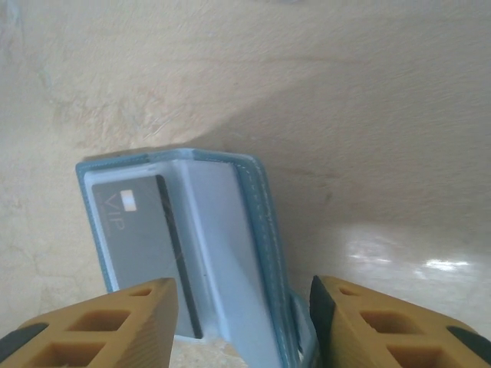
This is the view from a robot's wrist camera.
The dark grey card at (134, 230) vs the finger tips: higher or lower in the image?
higher
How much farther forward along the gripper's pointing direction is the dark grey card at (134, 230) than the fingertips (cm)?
5.9 cm
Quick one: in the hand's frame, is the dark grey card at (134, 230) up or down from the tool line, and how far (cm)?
down: 2.0 cm
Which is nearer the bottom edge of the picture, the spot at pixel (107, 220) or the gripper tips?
the gripper tips
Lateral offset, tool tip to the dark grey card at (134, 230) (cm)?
left: 5.8 cm
